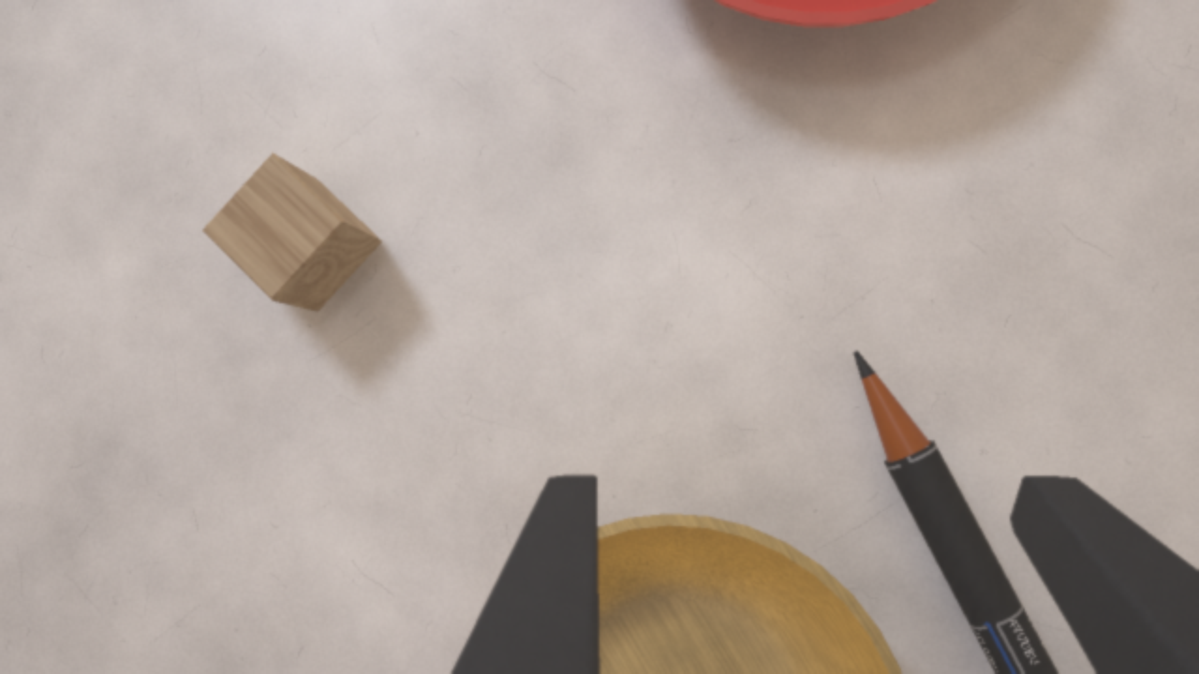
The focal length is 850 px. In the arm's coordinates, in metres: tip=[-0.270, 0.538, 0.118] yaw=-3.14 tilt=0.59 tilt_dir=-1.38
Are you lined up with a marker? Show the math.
Marker: at (954, 536)
Where the gripper would land: (740, 440)
Gap right in the image ≈ 0.055 m
Gap up in the image ≈ -0.024 m
Image right, in the arm's axes = (cos(yaw), sin(yaw)) = (cos(-3.14), sin(-3.14)) = (-1.000, -0.002)
Image up, in the arm's axes = (-sin(yaw), cos(yaw)) = (0.002, -1.000)
Move = gap right × image right + gap up × image up = 0.055 × (-1.000, -0.002) + (-0.024) × (0.002, -1.000) = (-0.055, 0.024) m
New position = tip + move = (-0.270, 0.538) + (-0.055, 0.024) = (-0.325, 0.562) m
Length of the move = √((-0.055)² + 0.024²) = 0.060 m
Lined up (within 0.02 m)? 0.060 ≥ 0.02, so no
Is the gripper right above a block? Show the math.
Block: at (291, 234)
Where the gripper would land: (740, 440)
Gap right in the image ≈ -0.123 m
Gap up in the image ≈ 0.057 m
Image right, in the arm's axes = (cos(yaw), sin(yaw)) = (cos(-3.14), sin(-3.14)) = (-1.000, -0.002)
Image up, in the arm's axes = (-sin(yaw), cos(yaw)) = (0.002, -1.000)
Move = gap right × image right + gap up × image up = -0.123 × (-1.000, -0.002) + 0.057 × (0.002, -1.000) = (0.123, -0.057) m
New position = tip + move = (-0.270, 0.538) + (0.123, -0.057) = (-0.147, 0.481) m
Length of the move = √(0.123² + (-0.057)²) = 0.136 m
Lined up (within 0.02 m)? 0.136 ≥ 0.02, so no
